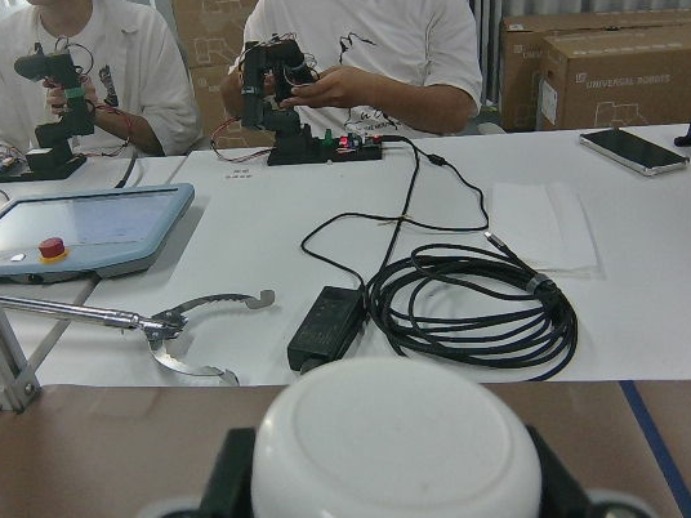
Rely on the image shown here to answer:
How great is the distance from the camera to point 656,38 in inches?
92.68

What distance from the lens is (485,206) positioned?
2.702ft

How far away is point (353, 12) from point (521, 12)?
76.47 inches

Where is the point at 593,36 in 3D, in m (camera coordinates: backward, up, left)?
(-2.453, 0.926, -1.033)

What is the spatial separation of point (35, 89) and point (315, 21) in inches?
25.94

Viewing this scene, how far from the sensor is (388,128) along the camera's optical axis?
1244 millimetres

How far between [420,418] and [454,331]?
1.597ft

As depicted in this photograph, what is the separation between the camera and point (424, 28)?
128.6 cm

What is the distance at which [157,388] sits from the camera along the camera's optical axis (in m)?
0.471

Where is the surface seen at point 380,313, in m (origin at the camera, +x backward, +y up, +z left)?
(-0.631, -0.058, -0.037)

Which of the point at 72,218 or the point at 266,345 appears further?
the point at 72,218

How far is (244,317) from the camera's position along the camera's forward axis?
0.661 m

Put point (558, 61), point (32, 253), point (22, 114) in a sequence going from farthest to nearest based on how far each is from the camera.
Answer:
point (558, 61) > point (22, 114) > point (32, 253)

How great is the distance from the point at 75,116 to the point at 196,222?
36.0 cm

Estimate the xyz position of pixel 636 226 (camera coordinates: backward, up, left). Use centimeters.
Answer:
(-75.2, 4.2, -36.6)

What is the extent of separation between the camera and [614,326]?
0.601m

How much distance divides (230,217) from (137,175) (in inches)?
10.07

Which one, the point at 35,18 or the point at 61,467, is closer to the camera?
the point at 61,467

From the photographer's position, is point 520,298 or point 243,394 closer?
point 243,394

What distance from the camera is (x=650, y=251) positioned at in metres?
0.703

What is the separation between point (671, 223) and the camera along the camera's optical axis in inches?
29.57

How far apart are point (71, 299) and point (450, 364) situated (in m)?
0.455

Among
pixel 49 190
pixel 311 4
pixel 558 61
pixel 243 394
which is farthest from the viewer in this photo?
pixel 558 61
